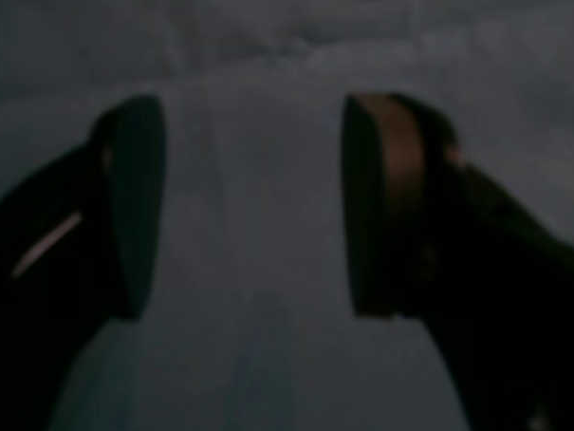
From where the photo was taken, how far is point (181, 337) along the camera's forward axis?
17.9 centimetres

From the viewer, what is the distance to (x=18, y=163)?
0.562 ft

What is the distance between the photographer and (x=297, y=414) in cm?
18.2

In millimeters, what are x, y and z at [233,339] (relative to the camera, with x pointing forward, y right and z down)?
(180, -18, 42)

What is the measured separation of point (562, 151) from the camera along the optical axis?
0.591 feet

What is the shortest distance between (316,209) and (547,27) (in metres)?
0.102

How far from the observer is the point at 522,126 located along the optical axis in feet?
0.587

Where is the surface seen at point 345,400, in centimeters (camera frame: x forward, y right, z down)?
(18.3, 2.0, 6.3)

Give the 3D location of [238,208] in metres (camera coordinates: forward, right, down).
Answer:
(0.176, -0.017, -0.003)

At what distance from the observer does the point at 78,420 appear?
0.179m

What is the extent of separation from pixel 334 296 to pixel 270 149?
0.055m

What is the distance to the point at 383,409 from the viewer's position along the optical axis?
0.602 ft

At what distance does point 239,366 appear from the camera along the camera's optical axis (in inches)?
7.10

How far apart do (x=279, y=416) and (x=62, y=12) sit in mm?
157

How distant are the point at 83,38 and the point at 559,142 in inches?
6.60

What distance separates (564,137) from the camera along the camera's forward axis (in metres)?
0.180

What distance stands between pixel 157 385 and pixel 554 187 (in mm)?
153

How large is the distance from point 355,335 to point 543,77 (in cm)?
11.0
